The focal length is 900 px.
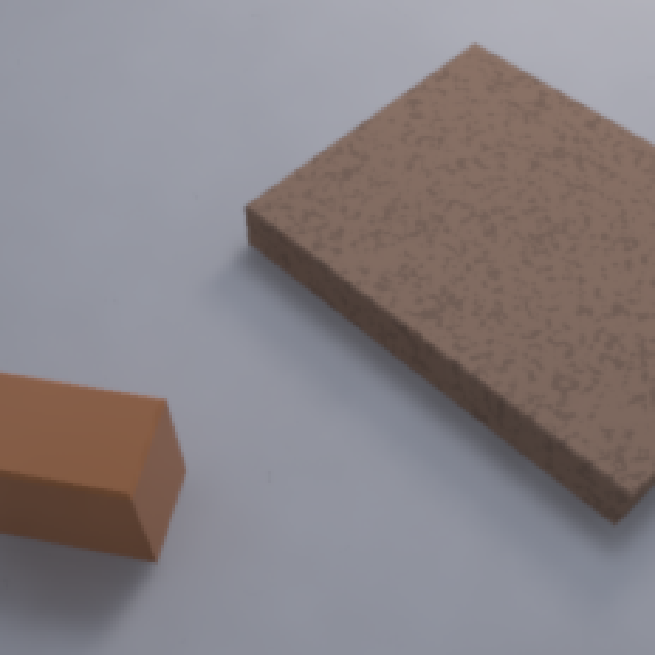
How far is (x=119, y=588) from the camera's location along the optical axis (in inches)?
10.44

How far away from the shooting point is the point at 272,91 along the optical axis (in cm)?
40.9

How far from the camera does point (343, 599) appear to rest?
0.862ft

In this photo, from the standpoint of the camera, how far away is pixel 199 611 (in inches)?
10.25

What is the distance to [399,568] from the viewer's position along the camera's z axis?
0.269m

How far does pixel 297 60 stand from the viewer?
422 mm

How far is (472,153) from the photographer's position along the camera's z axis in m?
0.354

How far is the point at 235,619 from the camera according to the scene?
259 millimetres
